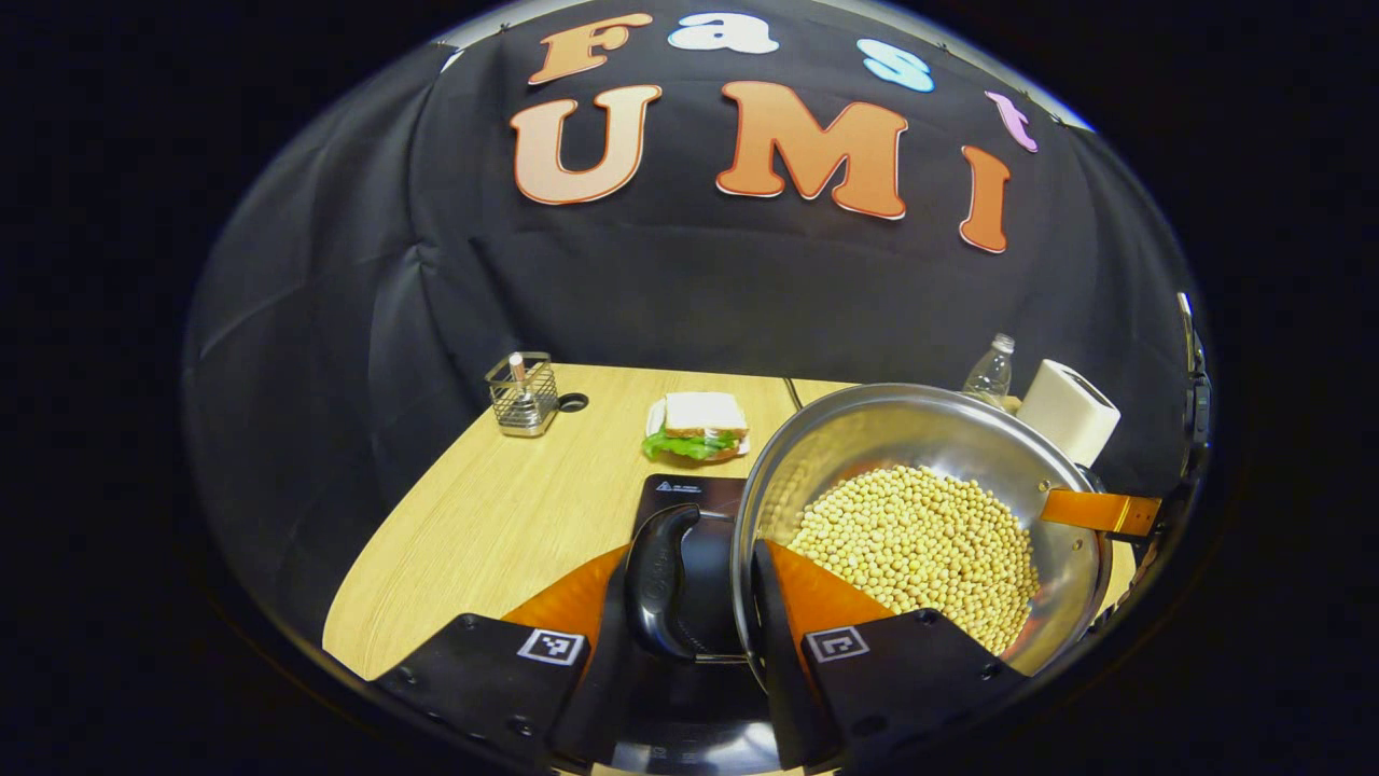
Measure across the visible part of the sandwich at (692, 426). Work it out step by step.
Actual size ≈ 13.9 cm
Edges: (648, 426), (747, 426)
Apparent size = 747 - 648 = 99 px
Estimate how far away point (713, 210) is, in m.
0.521
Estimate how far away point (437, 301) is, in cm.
57.6
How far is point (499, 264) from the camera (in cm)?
60.9
